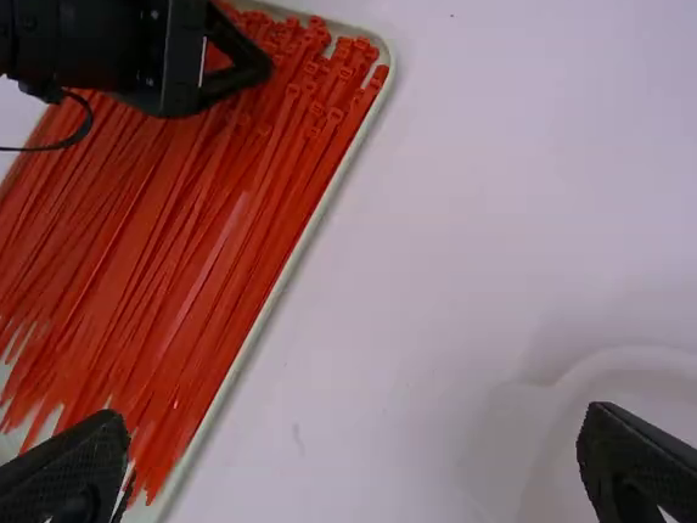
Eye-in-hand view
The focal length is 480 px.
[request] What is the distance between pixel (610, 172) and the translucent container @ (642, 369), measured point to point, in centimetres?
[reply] 11.8 centimetres
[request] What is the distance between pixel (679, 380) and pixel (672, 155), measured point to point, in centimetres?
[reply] 12.8 centimetres
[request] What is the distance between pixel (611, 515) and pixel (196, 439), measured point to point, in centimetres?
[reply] 25.3 centimetres
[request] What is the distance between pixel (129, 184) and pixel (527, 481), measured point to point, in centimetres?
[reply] 31.5 centimetres
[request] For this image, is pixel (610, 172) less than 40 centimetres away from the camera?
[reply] yes
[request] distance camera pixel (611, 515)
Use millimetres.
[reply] 84 millimetres
